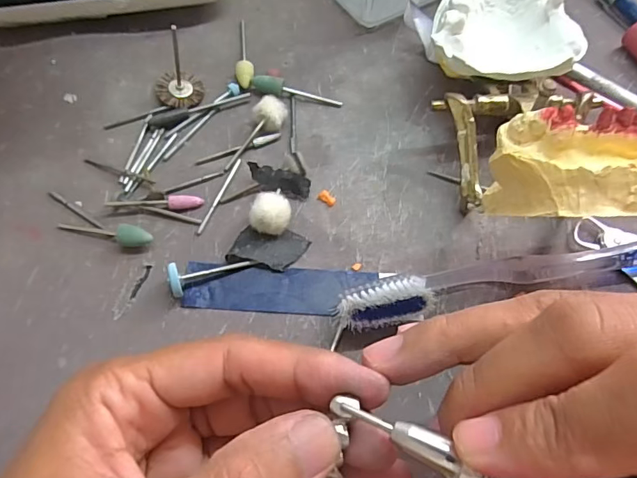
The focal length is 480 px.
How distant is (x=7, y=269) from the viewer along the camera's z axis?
212mm

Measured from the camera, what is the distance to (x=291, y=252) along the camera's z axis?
214mm

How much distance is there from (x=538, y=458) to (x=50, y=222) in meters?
0.218

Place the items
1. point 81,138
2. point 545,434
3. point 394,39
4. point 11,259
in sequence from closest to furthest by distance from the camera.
point 545,434, point 11,259, point 81,138, point 394,39

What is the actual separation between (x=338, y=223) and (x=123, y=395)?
0.122 meters

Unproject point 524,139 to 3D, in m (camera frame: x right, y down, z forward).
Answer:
(0.070, -0.034, 0.163)

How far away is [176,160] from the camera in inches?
9.41

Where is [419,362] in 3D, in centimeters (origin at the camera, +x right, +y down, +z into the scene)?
(2.7, 3.3, 12.5)

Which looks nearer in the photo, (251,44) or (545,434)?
(545,434)

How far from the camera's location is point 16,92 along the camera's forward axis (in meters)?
0.257

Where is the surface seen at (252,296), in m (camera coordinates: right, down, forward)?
(-0.028, 0.025, 0.207)

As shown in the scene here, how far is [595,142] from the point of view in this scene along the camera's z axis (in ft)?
0.495

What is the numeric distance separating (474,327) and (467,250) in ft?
0.323

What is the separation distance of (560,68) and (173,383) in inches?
8.47

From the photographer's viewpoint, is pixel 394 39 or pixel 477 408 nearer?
pixel 477 408

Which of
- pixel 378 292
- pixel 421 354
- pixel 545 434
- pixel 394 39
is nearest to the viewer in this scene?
pixel 545 434

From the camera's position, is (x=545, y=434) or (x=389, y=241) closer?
(x=545, y=434)

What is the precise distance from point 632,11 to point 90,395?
1.090 ft

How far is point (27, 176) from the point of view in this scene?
0.771 feet

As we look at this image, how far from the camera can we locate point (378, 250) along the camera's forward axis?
216 millimetres

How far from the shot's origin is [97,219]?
8.77 inches

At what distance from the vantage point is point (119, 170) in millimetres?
233

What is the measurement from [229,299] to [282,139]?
0.088m
